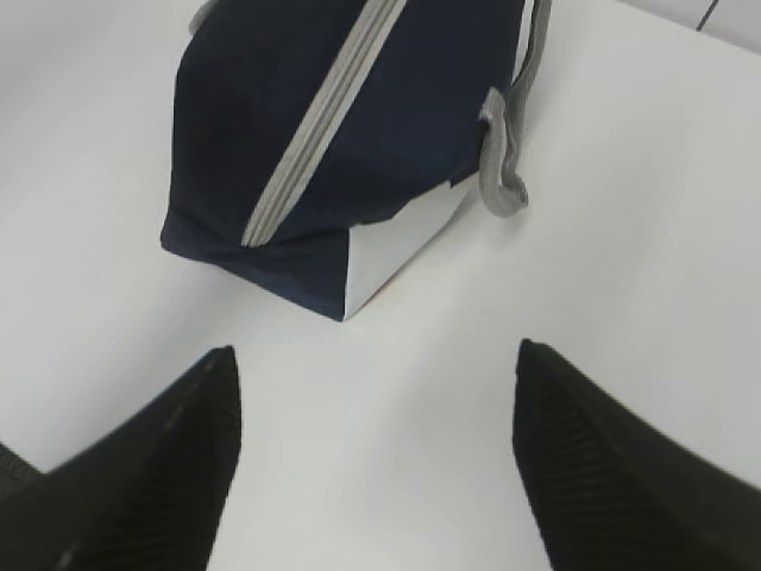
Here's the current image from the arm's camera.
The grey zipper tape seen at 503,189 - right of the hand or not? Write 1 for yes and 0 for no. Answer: 1
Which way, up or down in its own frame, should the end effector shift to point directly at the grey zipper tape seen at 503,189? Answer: down
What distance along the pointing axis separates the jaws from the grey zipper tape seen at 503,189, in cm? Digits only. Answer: 22.0
